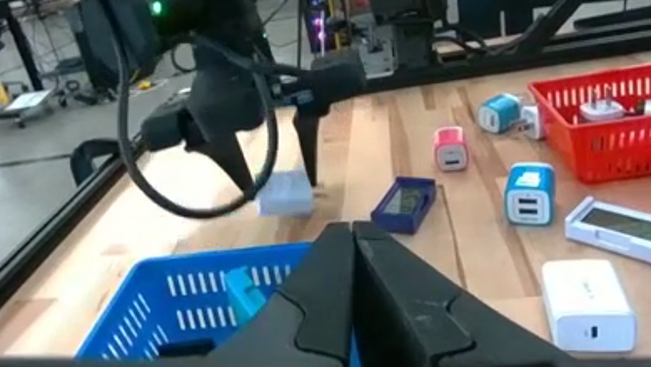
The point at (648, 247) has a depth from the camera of 34.1 cm.
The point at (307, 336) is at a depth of 6.3 cm.
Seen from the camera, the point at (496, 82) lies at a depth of 68.5 cm.
